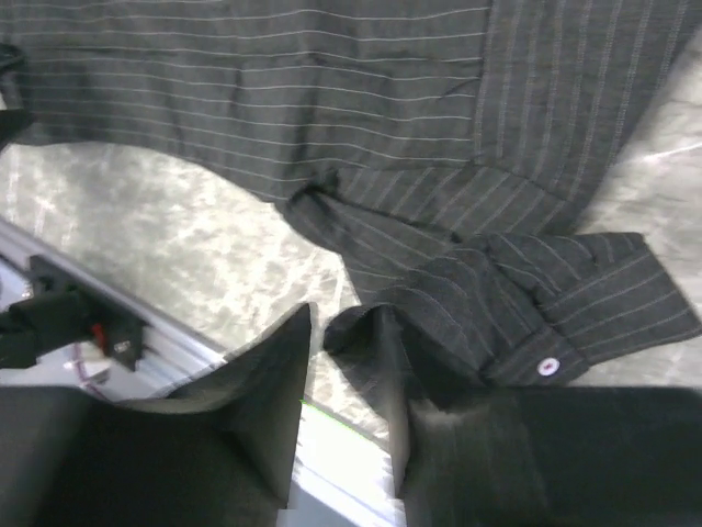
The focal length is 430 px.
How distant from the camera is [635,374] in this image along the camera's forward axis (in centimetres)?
23.8

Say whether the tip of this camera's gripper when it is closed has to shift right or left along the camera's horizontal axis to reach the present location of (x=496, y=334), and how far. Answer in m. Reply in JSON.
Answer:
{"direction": "right", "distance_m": 0.077}

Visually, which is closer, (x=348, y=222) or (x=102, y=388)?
(x=348, y=222)

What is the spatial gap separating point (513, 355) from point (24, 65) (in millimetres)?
528

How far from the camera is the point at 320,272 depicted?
32.4 centimetres

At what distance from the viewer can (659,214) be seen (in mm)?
213

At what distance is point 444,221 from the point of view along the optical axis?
26.6 centimetres

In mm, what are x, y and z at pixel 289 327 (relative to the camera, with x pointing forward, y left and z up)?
(118, 19, -18)

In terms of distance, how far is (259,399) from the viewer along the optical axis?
0.07 meters

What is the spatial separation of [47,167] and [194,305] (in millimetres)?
240

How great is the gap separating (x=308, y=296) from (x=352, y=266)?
0.06 metres

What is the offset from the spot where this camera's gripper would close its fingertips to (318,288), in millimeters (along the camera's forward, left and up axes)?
(179, 26, -2)

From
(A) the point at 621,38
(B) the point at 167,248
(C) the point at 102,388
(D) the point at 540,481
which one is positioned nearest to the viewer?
(D) the point at 540,481

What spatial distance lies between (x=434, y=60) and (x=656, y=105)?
11.4cm

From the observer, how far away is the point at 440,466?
1.89 inches

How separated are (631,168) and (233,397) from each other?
0.22 m

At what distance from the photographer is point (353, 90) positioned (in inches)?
10.52

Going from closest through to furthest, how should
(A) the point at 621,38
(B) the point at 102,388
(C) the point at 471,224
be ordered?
(A) the point at 621,38 < (C) the point at 471,224 < (B) the point at 102,388

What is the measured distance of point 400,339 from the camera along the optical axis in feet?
0.35

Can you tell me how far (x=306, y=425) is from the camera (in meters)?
0.37

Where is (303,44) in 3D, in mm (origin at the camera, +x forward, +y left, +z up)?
(276, 36, 139)

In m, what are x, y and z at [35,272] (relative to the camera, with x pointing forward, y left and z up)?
(0.520, 0.396, -0.014)

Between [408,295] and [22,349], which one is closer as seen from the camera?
[408,295]

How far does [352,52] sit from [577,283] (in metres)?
0.19

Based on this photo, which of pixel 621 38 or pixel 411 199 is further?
pixel 411 199

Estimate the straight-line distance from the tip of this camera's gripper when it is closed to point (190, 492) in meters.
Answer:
0.10

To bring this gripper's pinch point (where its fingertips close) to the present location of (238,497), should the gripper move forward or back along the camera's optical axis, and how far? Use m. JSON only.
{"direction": "back", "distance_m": 0.082}
